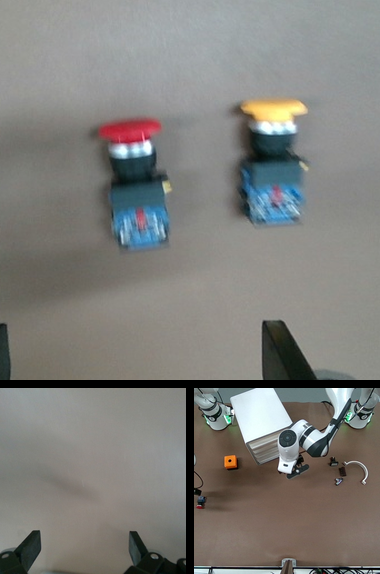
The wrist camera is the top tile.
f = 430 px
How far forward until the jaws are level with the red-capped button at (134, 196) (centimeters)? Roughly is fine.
10 cm.
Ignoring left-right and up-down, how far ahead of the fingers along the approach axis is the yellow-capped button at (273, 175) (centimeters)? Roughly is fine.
11 cm.
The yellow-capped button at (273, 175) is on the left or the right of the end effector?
Right.
